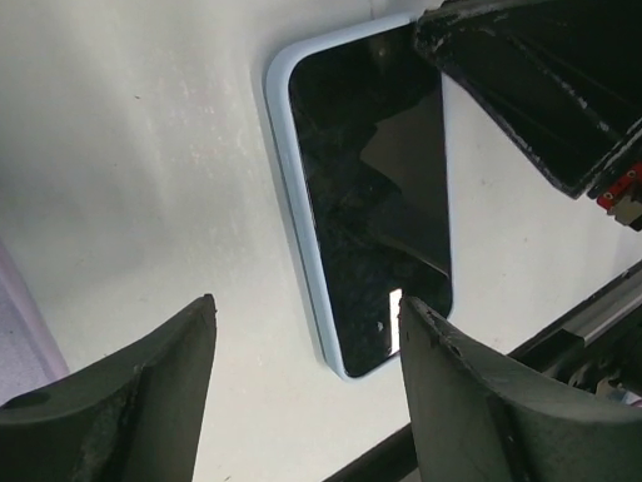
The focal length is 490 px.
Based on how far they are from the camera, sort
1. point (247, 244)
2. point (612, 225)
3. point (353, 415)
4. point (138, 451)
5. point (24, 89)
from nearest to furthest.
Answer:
point (138, 451) → point (24, 89) → point (247, 244) → point (353, 415) → point (612, 225)

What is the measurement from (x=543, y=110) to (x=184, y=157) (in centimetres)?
11.5

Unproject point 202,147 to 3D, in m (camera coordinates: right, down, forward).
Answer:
(-0.039, -0.031, 0.160)

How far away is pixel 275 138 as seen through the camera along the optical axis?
0.17 metres

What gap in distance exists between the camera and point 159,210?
15.9cm

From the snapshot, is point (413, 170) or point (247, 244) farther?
point (413, 170)

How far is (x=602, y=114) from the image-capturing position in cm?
13.9

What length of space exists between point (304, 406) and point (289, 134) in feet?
0.43

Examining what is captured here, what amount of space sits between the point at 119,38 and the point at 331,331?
135 mm

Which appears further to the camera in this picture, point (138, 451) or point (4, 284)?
point (4, 284)

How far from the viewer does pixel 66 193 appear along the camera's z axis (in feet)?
0.46

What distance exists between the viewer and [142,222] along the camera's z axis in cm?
15.7

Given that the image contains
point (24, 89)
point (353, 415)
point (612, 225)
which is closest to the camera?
point (24, 89)

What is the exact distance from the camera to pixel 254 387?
0.21 meters

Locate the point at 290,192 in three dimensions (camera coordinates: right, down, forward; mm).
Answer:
(-11, -18, 180)

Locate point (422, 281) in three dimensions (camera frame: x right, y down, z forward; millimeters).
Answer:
(48, 19, 232)

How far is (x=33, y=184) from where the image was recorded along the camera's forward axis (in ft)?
0.44

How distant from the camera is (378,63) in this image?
0.580 ft

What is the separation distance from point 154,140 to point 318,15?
0.07 meters

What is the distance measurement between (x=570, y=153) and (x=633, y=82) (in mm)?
28

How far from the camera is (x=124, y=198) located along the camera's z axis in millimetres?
151

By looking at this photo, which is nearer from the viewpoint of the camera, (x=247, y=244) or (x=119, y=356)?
(x=119, y=356)

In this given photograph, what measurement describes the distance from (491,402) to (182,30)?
131mm
